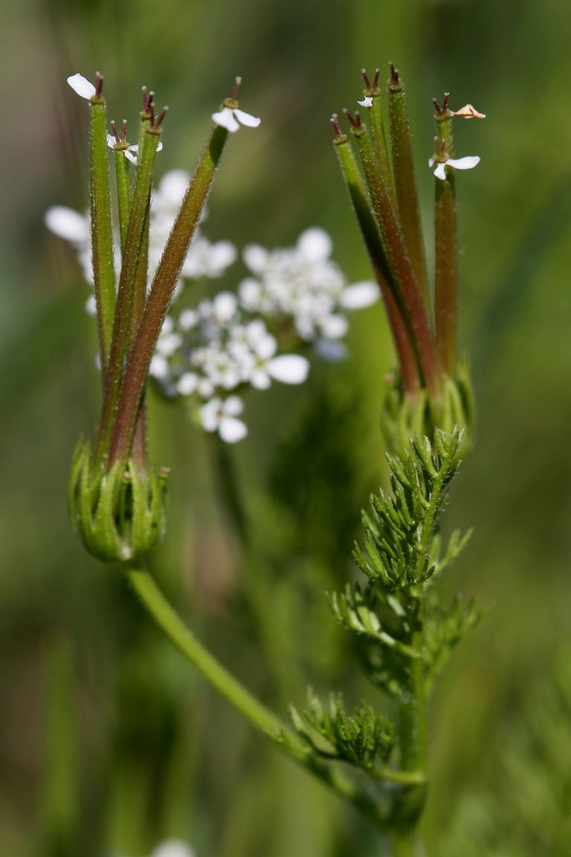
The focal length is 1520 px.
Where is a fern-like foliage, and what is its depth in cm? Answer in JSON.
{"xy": [344, 732], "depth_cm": 12.9}
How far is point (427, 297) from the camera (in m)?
0.136
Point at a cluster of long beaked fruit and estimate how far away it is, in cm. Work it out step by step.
Position in the image: (133, 323)
Edges: (108, 559), (153, 97)
Size in pixels = √((153 - 108)² + (559 - 97)²) = 464 px
Physical size ≈ 3.9 cm
Distance = focal length × physical size / size in pixels = 1520 × 3.9 / 464 = 12.8 cm
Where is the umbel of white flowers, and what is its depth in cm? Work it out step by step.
Position in the image: (230, 319)
Edges: (45, 221), (343, 355)
Size in pixels = √((343 - 45)² + (355 - 221)²) = 327 px
Physical size ≈ 3.6 cm
Distance = focal length × physical size / size in pixels = 1520 × 3.6 / 327 = 16.7 cm
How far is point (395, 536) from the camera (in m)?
0.125
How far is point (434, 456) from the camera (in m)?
0.125
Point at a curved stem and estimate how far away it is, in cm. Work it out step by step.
Position in the image: (244, 695)
Edges: (126, 571), (385, 829)
Size in pixels = √((385 - 126)² + (829 - 571)²) = 366 px
Physical size ≈ 3.3 cm
Distance = focal length × physical size / size in pixels = 1520 × 3.3 / 366 = 13.7 cm
